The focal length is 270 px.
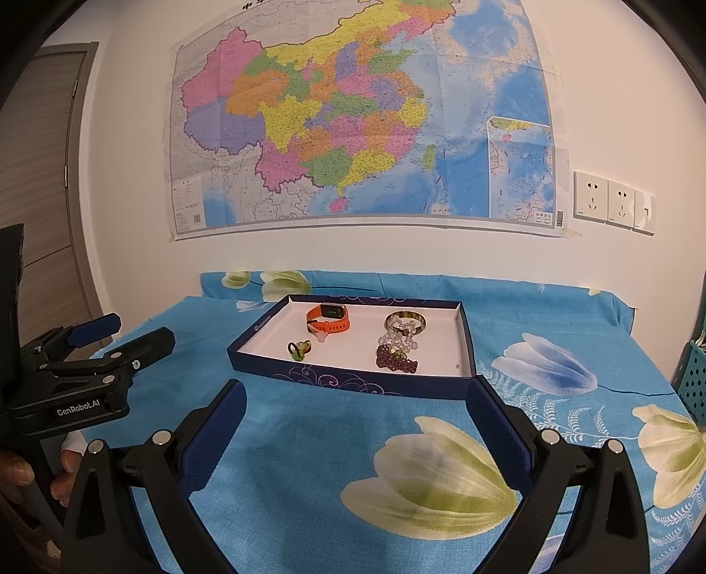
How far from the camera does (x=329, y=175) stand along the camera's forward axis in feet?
1.523

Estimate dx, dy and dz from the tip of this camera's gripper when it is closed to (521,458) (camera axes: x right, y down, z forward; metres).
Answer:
(0.048, 0.008, -0.070)

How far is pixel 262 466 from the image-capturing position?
0.643 ft

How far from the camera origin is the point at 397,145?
0.410 m

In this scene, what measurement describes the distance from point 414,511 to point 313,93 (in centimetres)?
62.0

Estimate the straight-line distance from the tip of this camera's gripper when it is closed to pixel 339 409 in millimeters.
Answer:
150

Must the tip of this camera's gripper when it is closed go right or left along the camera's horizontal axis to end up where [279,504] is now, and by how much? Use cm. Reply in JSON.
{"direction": "left", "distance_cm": 5.9}

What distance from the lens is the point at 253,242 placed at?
0.567m

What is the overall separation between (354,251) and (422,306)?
6.95 inches

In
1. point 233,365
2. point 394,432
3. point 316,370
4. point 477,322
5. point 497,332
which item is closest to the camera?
point 394,432

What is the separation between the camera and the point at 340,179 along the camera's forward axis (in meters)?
0.463

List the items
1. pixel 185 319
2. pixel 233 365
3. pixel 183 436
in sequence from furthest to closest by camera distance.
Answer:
pixel 185 319, pixel 233 365, pixel 183 436

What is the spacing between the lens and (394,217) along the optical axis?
0.467 metres

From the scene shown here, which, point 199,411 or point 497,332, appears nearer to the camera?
point 199,411

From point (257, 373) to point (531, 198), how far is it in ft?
1.701

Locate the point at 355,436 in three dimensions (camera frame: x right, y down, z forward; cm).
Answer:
(0.1, 12.0, 22.9)

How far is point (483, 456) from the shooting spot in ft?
0.613

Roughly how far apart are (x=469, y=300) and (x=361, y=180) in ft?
0.956

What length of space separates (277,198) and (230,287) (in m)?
0.239

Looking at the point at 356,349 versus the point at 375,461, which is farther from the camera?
the point at 356,349

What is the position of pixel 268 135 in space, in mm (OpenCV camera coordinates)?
(-176, -351, 458)

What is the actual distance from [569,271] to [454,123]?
35.0 centimetres

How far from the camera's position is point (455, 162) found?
396mm

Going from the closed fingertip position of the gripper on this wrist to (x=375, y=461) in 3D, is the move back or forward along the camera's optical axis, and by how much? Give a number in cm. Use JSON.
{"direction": "forward", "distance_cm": 7.2}

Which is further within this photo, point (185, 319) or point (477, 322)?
point (185, 319)

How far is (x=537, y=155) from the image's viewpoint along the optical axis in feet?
1.122

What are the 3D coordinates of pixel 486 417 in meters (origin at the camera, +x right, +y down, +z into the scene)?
(0.049, 0.042, 0.087)
